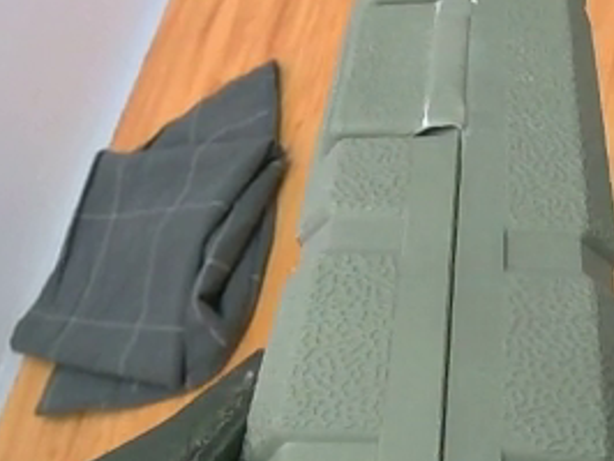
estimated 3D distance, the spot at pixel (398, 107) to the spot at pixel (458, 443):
6.2 cm
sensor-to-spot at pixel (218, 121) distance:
71.1 cm
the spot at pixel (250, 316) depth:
59.0 cm
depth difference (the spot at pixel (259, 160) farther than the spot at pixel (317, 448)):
53.0 cm
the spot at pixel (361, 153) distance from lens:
13.2 cm
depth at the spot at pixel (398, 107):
14.0 cm
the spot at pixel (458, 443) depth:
9.4 cm
